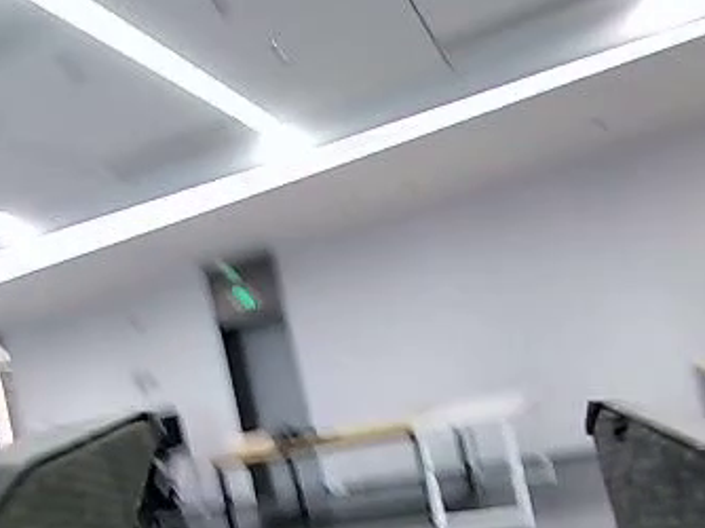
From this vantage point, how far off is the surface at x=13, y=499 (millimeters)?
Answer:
Looks like 65 millimeters.
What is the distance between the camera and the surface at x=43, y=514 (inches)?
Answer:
It's roughly 2.7 inches from the lens.
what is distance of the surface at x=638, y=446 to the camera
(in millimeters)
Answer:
About 76 millimeters.
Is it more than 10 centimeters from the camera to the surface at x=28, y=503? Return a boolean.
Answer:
false
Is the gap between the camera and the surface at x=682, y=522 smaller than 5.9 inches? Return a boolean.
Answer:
true
